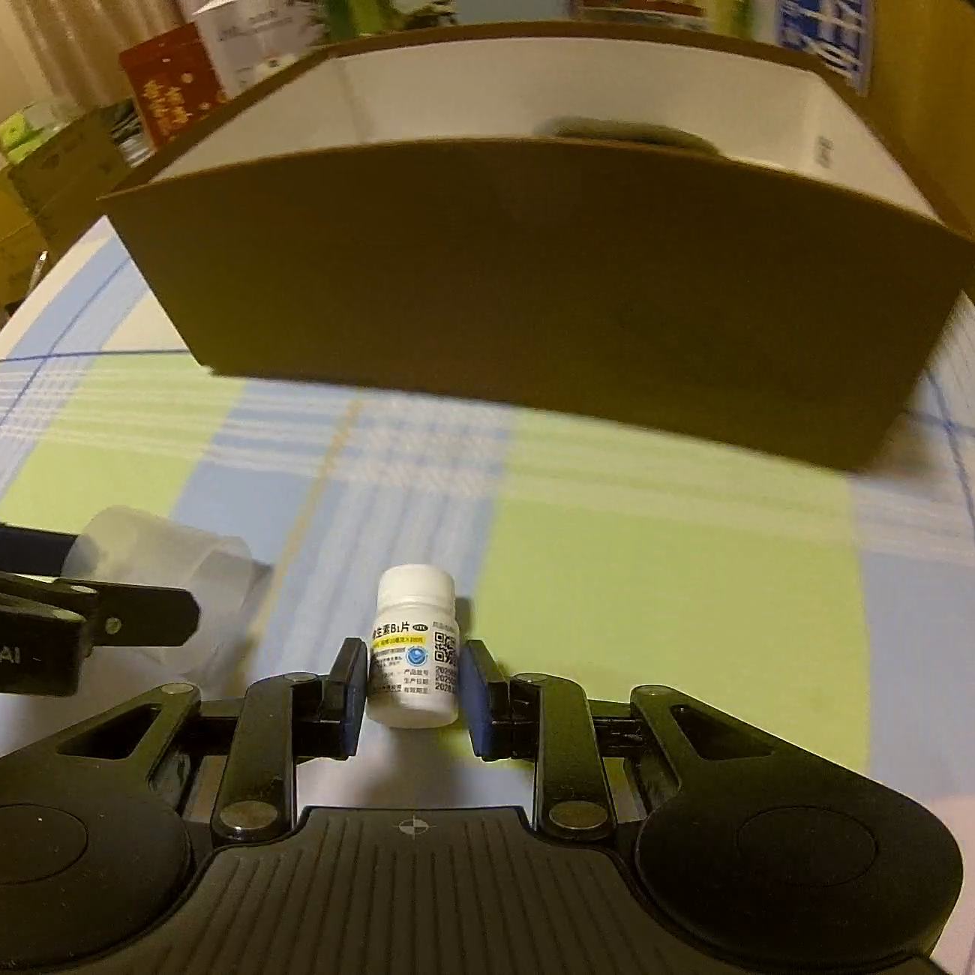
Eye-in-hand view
How far does the camera sit from the white bottle at (x=415, y=634)?

137 mm

Exceeds 34 mm in width: the white bottle at (x=415, y=634)? Reply YES or NO.

NO

How long is the white bottle at (x=415, y=634) please?

43 mm

Give me the range from the camera to the box at (x=374, y=218).

171 mm

